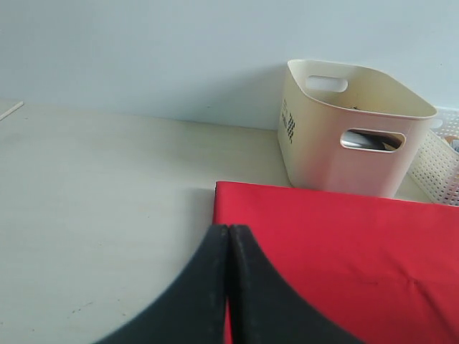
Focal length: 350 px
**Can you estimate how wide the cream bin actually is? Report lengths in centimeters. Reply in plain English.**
23 cm or so.

